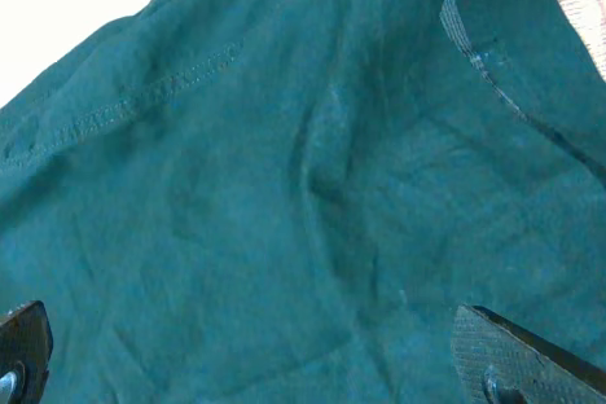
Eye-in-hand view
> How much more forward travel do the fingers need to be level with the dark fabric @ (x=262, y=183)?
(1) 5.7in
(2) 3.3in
1
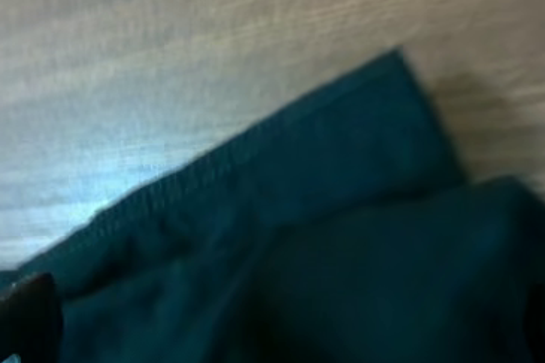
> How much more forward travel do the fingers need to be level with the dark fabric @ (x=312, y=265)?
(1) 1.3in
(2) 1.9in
2
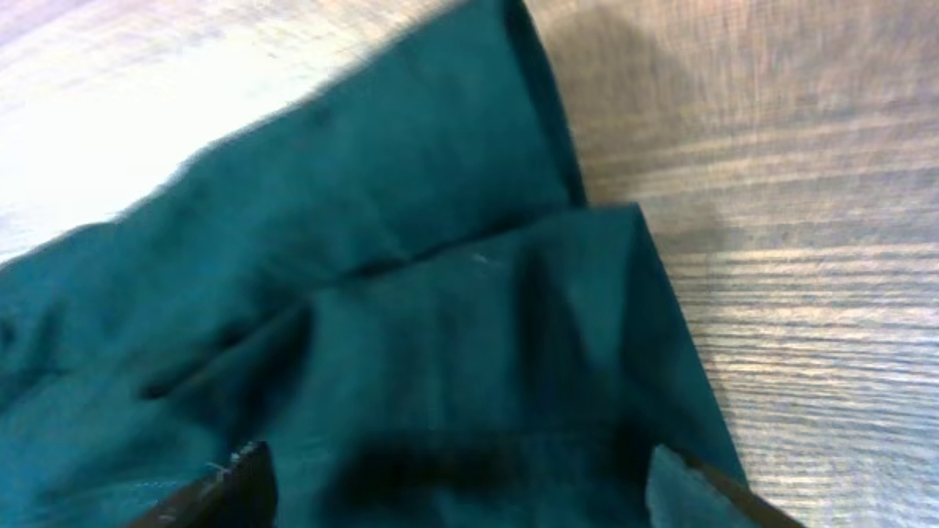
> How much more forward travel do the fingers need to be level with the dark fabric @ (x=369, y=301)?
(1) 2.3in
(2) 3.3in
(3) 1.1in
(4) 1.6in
1
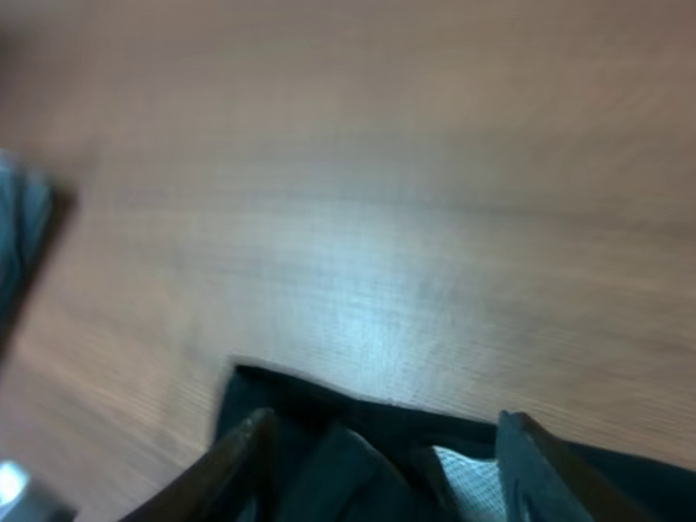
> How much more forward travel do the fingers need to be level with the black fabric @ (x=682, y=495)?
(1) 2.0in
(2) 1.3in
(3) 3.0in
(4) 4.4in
2
